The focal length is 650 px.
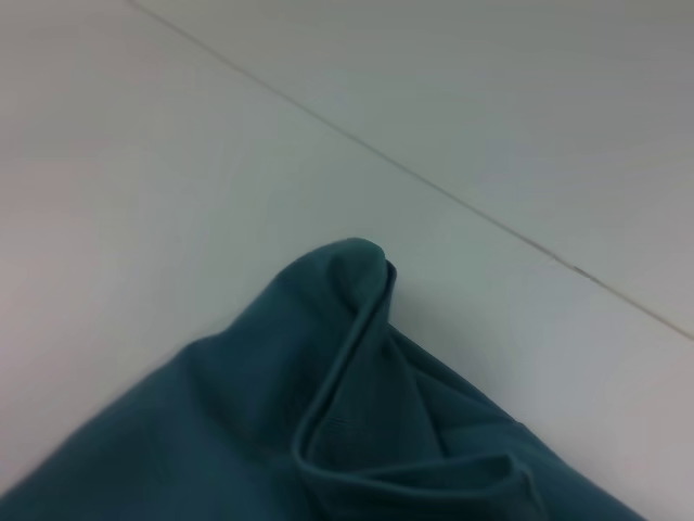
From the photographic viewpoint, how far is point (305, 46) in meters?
0.542

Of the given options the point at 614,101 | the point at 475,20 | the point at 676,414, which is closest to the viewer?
the point at 676,414

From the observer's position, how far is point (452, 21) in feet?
1.904

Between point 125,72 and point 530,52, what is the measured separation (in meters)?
0.325

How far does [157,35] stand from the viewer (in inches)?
21.40

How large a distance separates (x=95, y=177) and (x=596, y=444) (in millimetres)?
329

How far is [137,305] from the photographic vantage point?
13.81 inches

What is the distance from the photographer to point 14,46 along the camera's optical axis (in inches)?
20.55

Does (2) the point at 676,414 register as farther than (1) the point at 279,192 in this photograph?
No

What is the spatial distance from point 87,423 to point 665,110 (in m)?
0.449

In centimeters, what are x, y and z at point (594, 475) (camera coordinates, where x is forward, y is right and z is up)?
(29.6, 10.7, -9.5)

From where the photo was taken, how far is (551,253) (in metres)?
0.391

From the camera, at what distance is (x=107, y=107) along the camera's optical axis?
47.2 centimetres

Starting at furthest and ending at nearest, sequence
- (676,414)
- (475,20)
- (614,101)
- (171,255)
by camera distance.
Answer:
1. (475,20)
2. (614,101)
3. (171,255)
4. (676,414)

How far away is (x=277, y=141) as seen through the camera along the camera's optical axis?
45.3 centimetres

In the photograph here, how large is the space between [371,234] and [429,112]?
13.9 cm

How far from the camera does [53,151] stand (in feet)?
1.431

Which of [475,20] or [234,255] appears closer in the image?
[234,255]

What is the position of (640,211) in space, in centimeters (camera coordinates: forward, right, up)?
(42.0, 18.2, 3.3)

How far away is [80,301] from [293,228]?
0.407 ft

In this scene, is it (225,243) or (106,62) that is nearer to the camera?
(225,243)

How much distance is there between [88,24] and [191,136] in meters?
0.182

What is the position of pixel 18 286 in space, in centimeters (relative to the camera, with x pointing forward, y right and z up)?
(35.6, -18.0, -1.2)
